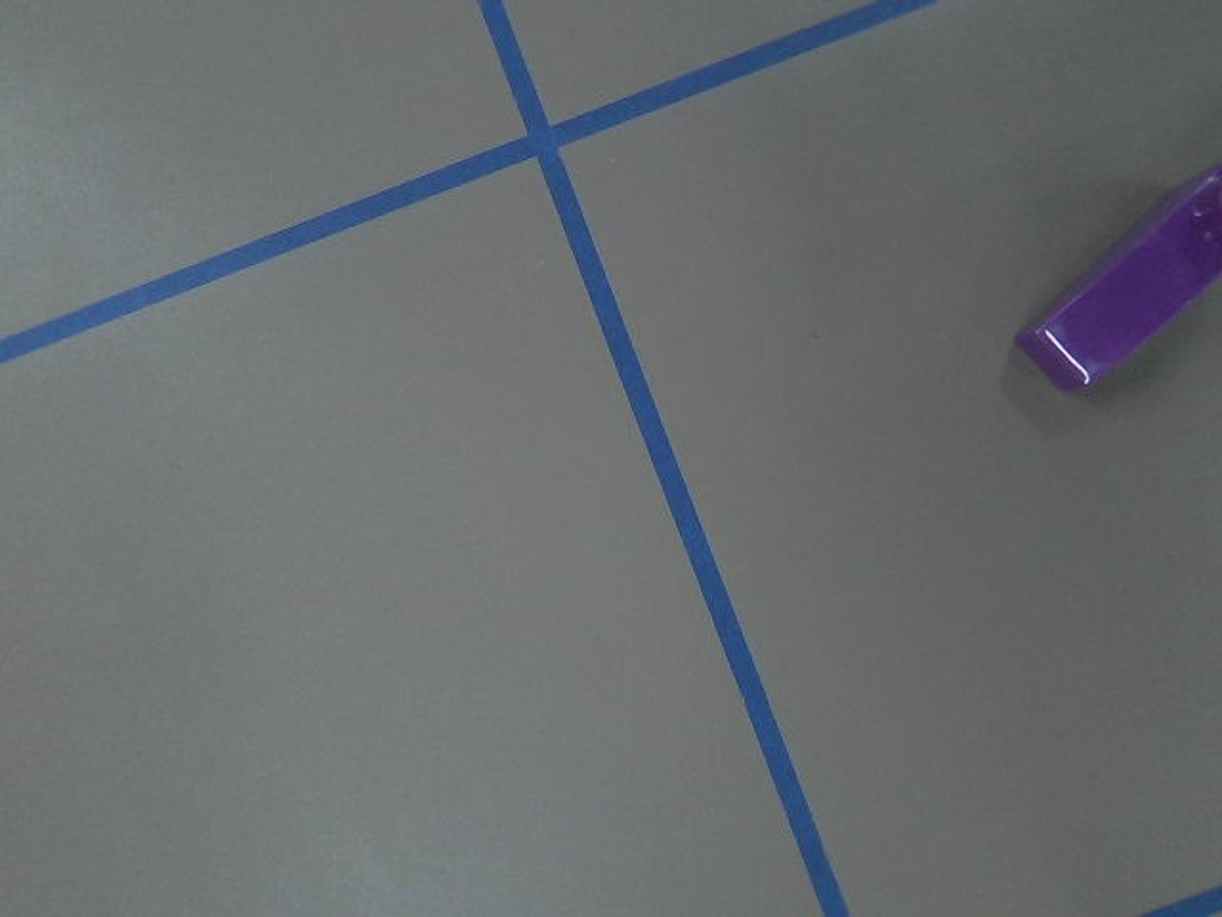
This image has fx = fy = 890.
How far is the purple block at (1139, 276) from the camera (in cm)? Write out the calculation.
True size: about 3.4 cm
Opposite edges: (1114, 249), (1173, 314)
Size in pixels = sqrt((1173 - 1114)^2 + (314 - 249)^2) = 88 px
Depth = focal length * true size / size in pixels = 890 * 3.4 / 88 = 34.4 cm
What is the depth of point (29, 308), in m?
0.390
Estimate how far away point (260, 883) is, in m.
0.380
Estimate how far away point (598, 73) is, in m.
0.386
